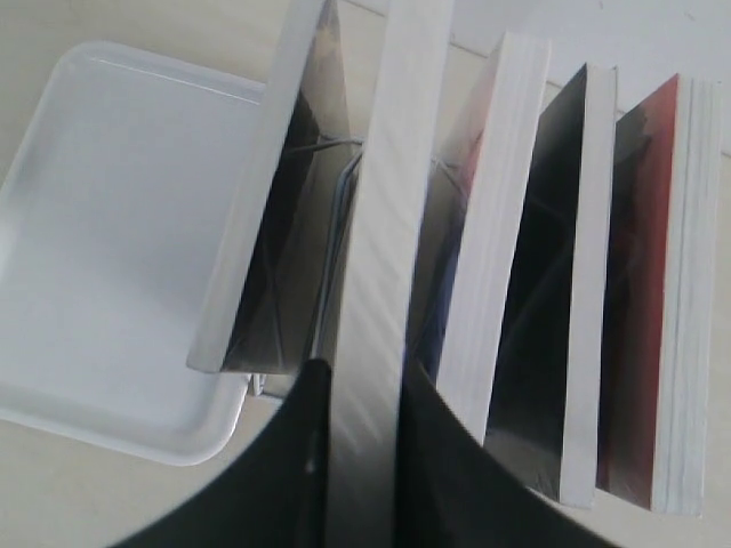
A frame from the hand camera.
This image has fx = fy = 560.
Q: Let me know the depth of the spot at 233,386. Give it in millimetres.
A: 363mm.
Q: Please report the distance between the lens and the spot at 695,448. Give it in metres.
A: 0.170m.
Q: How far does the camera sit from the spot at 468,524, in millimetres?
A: 64mm.
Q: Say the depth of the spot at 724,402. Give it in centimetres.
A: 38.3cm.
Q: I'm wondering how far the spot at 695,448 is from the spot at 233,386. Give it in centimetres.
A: 26.7cm.
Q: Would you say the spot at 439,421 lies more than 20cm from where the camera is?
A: No.
